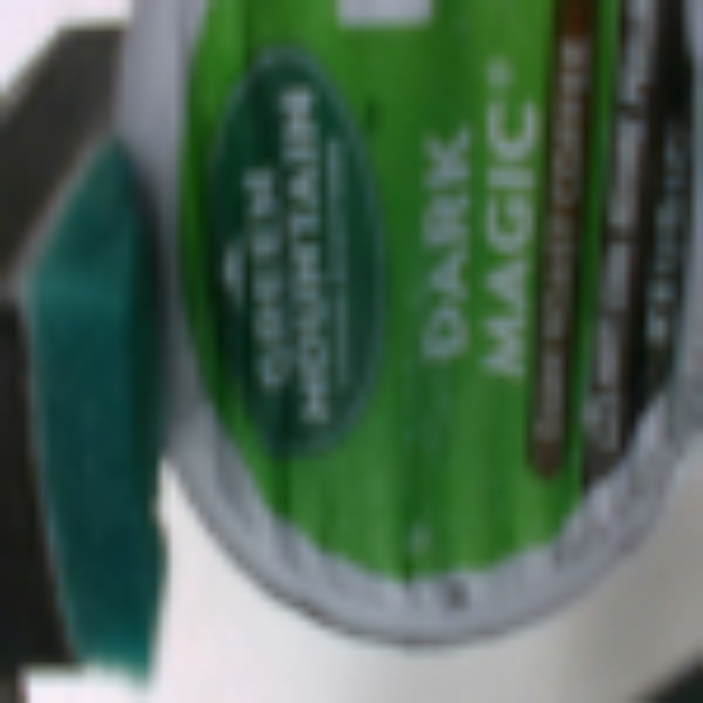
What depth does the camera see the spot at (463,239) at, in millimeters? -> 74
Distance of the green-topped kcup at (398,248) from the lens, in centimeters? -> 7.5
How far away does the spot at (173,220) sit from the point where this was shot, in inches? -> 3.0
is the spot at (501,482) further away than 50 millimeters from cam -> Yes
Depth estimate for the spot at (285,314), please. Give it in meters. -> 0.079
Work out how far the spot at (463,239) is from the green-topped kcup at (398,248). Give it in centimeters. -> 0.7
